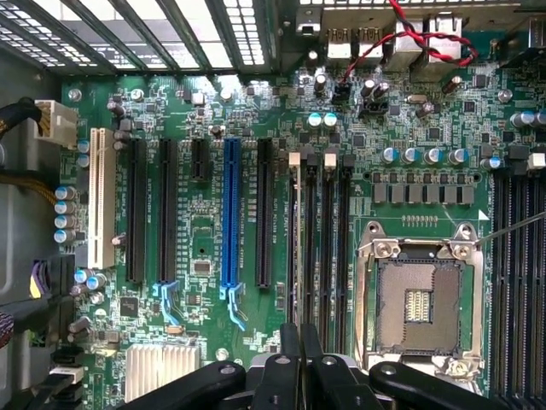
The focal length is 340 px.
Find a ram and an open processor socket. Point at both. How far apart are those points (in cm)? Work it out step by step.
Ram: at (296, 256), depth ≈ 20.8 cm
Open processor socket: at (418, 299), depth ≈ 20.6 cm
Gap in the image plane ≈ 8.0 cm
Depth gap = 20.8 - 20.6 = 0.2 cm
Total distance = √(gap in the image plane² + depth gap²) = √(8.0² + 0.2²) = 8.0 cm
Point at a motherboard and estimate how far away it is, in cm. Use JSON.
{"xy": [213, 111], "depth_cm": 21.5}
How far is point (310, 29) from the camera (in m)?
0.19
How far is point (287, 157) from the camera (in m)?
0.21
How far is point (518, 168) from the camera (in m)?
0.18
